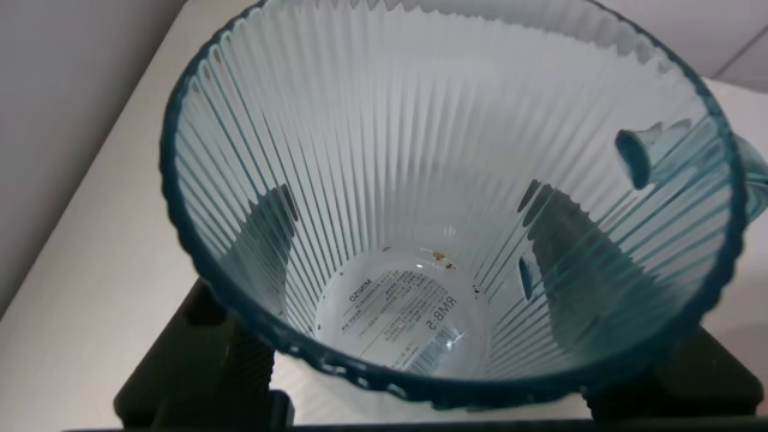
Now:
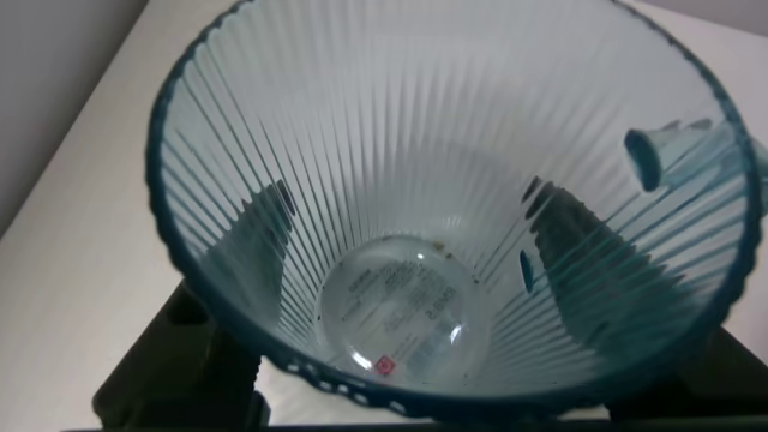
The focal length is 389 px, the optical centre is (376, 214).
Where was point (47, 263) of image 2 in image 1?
[77, 273]
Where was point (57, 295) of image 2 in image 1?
[86, 300]
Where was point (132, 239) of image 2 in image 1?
[149, 252]
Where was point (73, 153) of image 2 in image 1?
[97, 177]
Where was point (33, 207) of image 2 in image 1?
[64, 224]
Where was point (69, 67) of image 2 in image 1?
[93, 104]
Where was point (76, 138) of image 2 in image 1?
[99, 165]
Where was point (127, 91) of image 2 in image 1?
[143, 123]
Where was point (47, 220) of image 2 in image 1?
[76, 236]
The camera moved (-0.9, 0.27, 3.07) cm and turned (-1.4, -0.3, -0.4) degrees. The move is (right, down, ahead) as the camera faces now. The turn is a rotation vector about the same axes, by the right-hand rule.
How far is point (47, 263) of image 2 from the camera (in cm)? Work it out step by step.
In image 1: (77, 273)
Lens distortion: small
With the camera's turn undone = (77, 273) rotated by (1.4, 0.3, 0.4) degrees = (81, 261)
Disparity in x = 81 − 47 = 34 px
Pixels from centre = 81 − 376 = -295 px
Depth = (focal length × move right − pixels from centre × move ahead) / disparity = (389 × (-0.9) − (-295) × 3.07) / 34 = (-350.1 − (-905.65)) / 34 = 555.55 / 34 = 16.3 cm
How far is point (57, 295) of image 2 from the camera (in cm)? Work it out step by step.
In image 1: (86, 300)
Lens distortion: small
With the camera's turn undone = (86, 300) rotated by (1.4, 0.3, 0.4) degrees = (90, 288)
Disparity in x = 90 − 57 = 33 px
Pixels from centre = 90 − 376 = -286 px
Depth = (focal length × move right − pixels from centre × move ahead) / disparity = (389 × (-0.9) − (-286) × 3.07) / 33 = (-350.1 − (-878.02)) / 33 = 527.92 / 33 = 16.0 cm
